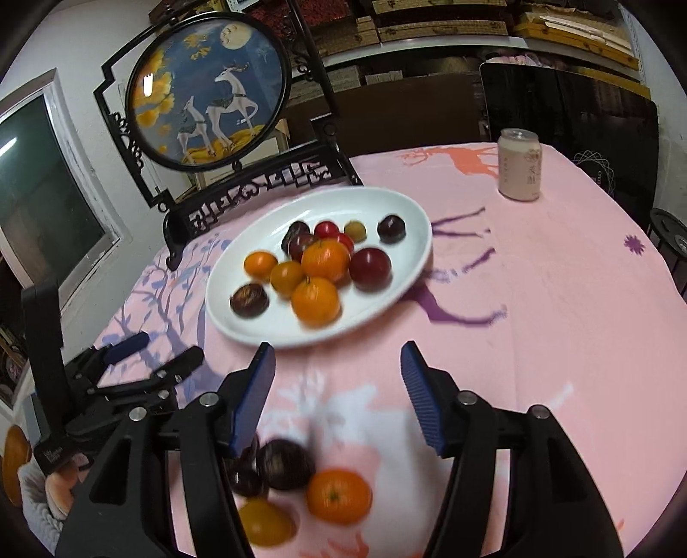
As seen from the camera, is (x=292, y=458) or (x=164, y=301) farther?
(x=164, y=301)

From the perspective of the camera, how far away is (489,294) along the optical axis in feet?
0.668

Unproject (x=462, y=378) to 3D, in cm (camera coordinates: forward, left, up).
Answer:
(16.3, -8.7, -6.9)

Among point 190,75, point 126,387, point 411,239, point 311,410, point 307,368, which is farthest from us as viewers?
point 190,75

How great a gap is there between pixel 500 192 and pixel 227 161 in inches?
17.56

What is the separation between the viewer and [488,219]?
0.901 feet

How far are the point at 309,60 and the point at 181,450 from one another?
0.488m

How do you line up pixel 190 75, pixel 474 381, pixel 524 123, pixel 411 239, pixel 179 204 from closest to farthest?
pixel 474 381, pixel 411 239, pixel 190 75, pixel 179 204, pixel 524 123

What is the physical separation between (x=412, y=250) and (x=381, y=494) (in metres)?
0.213

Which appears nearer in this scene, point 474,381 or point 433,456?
point 433,456

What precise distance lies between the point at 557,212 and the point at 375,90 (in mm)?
932

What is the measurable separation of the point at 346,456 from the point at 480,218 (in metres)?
0.285

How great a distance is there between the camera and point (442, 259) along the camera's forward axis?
0.250m

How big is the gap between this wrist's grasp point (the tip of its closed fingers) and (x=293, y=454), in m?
0.081

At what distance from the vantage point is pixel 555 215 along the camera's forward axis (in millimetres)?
244

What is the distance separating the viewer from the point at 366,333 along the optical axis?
8.55 inches

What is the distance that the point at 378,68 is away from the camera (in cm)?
84.9

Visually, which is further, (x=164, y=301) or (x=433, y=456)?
(x=164, y=301)

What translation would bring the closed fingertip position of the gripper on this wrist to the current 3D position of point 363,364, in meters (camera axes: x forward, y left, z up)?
(0.069, -0.017, -0.029)

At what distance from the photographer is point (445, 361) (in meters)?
0.177

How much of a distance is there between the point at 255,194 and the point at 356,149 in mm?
760

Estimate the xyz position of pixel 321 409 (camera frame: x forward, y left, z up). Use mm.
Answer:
(179, 14, -96)

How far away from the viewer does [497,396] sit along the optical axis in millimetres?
143

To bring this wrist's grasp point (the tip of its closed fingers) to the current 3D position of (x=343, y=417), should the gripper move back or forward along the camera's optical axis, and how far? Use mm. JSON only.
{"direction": "forward", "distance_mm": 41}

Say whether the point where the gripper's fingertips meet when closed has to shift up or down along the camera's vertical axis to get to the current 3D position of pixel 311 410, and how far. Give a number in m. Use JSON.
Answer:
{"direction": "down", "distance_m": 0.061}

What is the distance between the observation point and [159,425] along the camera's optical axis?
6.4 cm

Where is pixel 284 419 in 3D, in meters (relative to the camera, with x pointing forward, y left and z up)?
(0.179, 0.042, -0.106)
